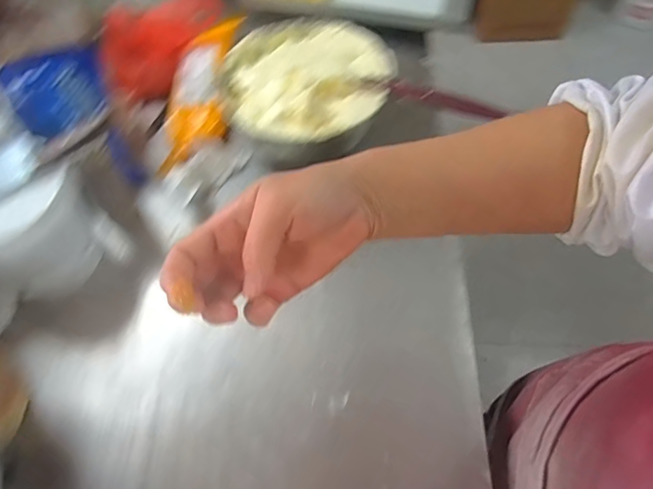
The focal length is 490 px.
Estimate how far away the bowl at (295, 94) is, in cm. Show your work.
Edges: (217, 71), (396, 71)
Physical size ≈ 29.3 cm
Size in the image = 396 − 217 = 179 px
Distance = focal length × physical size ÷ size in the image = 490 × 29.3 ÷ 179 = 80.2 cm
